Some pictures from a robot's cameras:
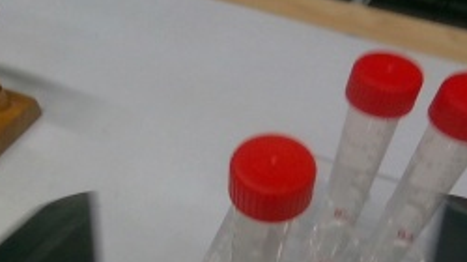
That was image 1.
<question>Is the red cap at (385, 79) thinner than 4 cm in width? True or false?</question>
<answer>True.</answer>
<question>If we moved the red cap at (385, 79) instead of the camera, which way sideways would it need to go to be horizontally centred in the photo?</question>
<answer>Left.</answer>
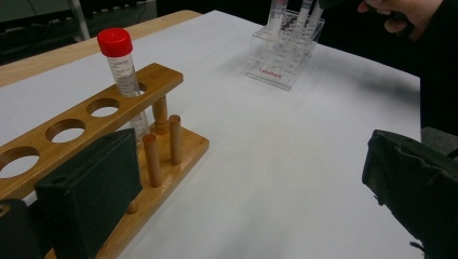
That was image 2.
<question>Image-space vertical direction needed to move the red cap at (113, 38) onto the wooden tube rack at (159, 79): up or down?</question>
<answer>Down.</answer>
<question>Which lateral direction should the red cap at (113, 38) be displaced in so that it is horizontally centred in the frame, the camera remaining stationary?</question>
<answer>Right.</answer>
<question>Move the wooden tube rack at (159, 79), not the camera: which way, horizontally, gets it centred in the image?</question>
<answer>Right.</answer>
